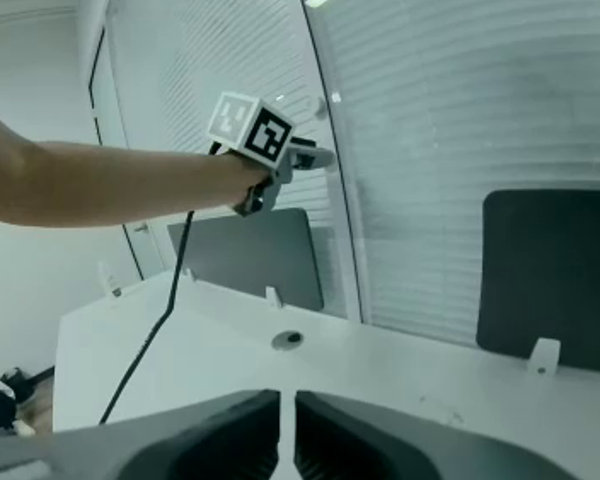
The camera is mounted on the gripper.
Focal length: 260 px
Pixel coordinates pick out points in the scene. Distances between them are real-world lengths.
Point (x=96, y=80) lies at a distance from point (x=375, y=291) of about 232 centimeters.
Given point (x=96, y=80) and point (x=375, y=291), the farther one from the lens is point (x=96, y=80).
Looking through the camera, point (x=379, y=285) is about 46 centimeters away.
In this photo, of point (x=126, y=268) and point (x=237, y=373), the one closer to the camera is point (x=237, y=373).
